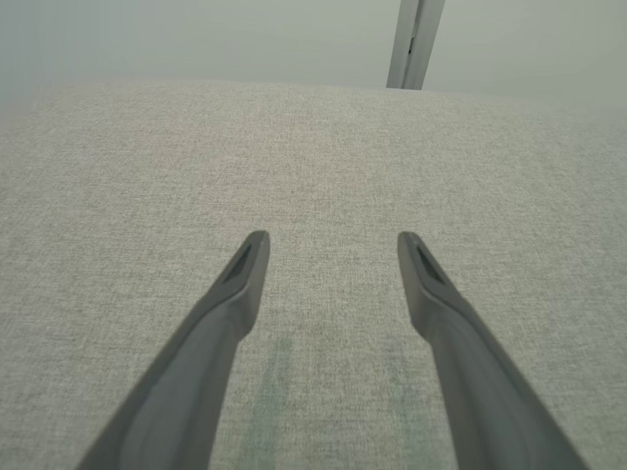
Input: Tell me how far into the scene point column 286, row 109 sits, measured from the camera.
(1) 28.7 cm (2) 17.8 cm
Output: (1) 28.7 cm
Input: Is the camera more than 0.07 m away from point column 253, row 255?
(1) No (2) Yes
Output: (2) Yes
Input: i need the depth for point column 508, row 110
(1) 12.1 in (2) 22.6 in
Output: (1) 12.1 in
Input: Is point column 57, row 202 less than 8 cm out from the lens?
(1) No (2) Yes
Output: (1) No
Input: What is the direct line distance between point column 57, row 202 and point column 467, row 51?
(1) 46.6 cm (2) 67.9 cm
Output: (2) 67.9 cm
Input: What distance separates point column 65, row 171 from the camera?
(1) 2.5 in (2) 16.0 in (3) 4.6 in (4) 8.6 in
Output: (4) 8.6 in
